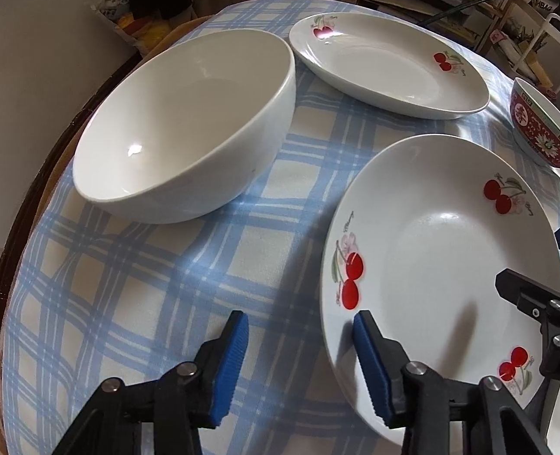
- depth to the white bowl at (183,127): 16.6 cm
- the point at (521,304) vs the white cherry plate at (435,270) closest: the point at (521,304)
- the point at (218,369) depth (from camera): 7.5 cm
